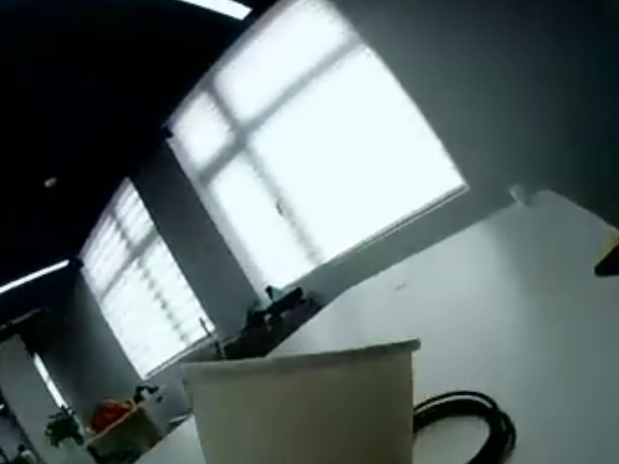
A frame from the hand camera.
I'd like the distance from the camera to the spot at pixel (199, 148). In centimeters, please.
331.4 cm
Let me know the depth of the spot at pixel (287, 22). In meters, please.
2.613 m
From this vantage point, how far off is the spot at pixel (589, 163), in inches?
69.4 in
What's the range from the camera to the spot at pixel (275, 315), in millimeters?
2812 mm
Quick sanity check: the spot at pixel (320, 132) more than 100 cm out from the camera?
yes
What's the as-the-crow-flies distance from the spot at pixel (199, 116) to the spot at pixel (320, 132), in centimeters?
122.0 cm
